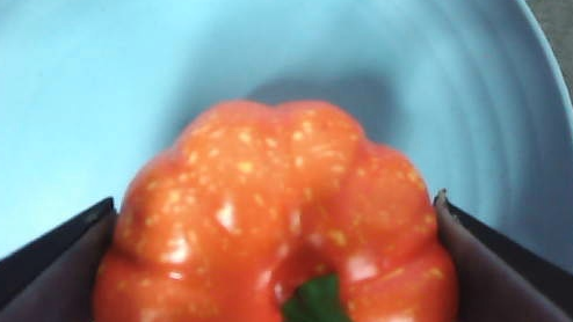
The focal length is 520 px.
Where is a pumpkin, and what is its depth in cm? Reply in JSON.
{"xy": [277, 265], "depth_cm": 9.8}
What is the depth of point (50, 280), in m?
0.095
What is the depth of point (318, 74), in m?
0.159
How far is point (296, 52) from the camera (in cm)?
15.9
